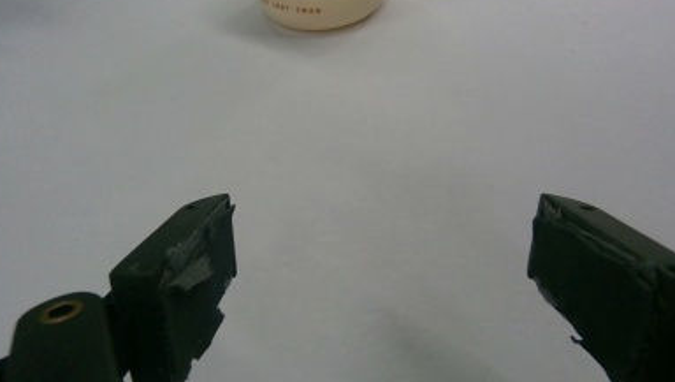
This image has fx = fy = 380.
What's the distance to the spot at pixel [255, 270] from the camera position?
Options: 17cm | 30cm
17cm
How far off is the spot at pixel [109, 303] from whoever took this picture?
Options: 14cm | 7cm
7cm
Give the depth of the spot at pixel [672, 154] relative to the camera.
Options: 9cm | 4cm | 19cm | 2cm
19cm
